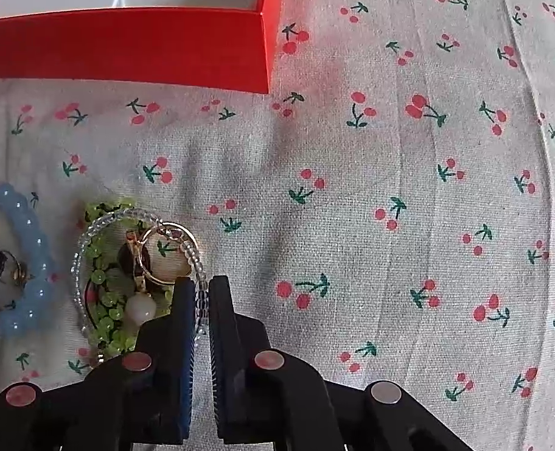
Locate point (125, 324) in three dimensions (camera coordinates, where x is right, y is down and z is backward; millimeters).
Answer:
(-57, 39, -131)

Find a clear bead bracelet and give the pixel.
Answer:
[194,257]

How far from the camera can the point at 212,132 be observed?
14.3 centimetres

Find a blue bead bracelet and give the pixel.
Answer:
[17, 262]

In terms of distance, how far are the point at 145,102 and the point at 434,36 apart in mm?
138

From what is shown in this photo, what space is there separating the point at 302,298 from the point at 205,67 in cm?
9.3

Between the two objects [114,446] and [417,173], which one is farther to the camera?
[417,173]

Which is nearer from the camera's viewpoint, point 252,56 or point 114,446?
point 114,446

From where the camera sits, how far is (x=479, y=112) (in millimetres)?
143

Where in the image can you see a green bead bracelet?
[106,293]

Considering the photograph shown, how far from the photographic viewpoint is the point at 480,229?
135 millimetres

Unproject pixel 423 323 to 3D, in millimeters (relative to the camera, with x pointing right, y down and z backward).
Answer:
(55, 37, -130)

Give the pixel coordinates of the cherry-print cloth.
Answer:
[444, 128]

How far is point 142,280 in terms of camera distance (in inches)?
5.25

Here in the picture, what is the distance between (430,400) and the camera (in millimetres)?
127

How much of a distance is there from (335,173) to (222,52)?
0.198 feet

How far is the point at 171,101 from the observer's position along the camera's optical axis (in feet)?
0.482

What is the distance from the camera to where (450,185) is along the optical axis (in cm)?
13.7

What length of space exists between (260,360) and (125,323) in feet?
0.255

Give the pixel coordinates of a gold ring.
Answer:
[164, 251]

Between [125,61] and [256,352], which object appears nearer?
[256,352]

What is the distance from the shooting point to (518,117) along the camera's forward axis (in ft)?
0.469
